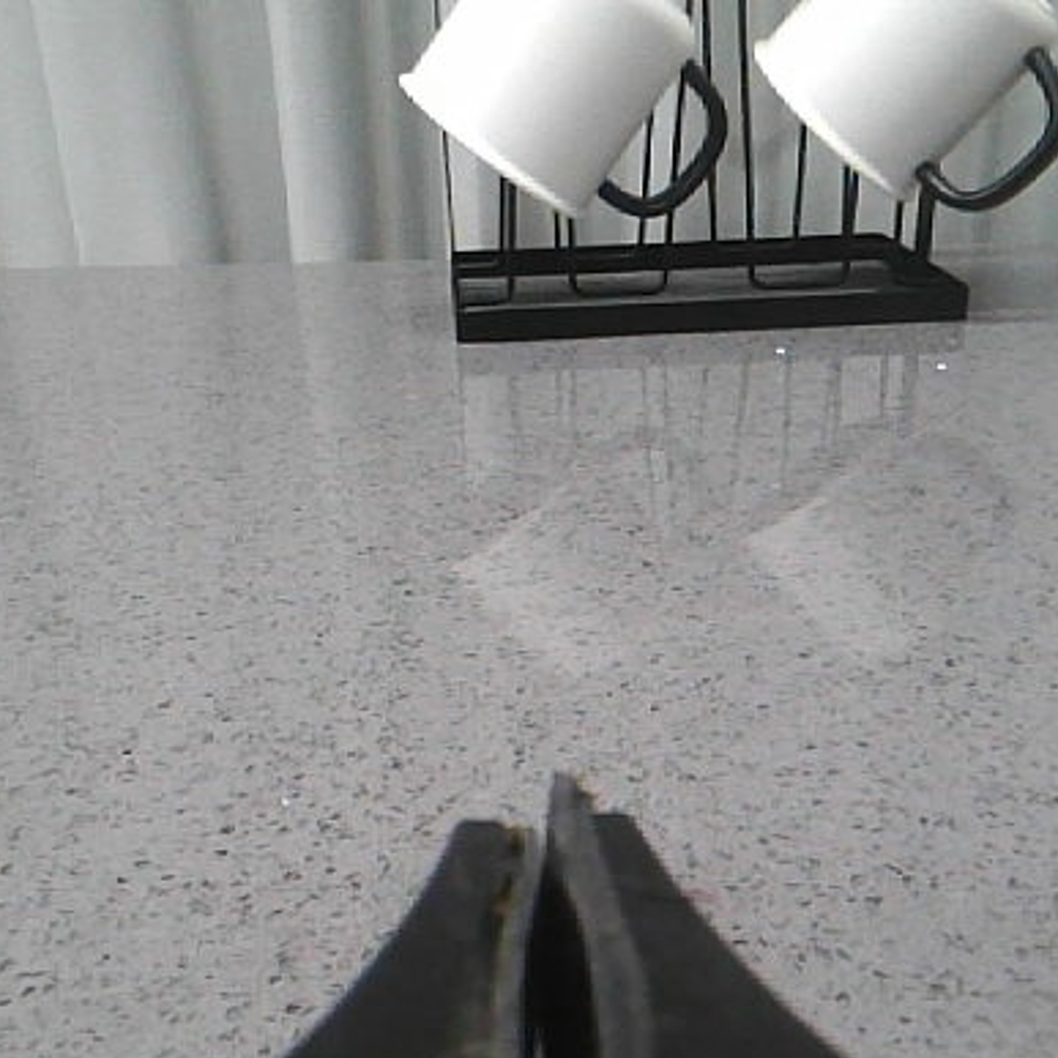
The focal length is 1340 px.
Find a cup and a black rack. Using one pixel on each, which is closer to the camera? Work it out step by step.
Cup: pixel (542, 83), depth ≈ 50.8 cm
Black rack: pixel (816, 293), depth ≈ 59.6 cm
Compare the depths: 50.8 < 59.6
Answer: cup
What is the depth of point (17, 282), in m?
0.712
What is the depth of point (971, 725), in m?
0.290
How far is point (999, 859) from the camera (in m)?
0.248
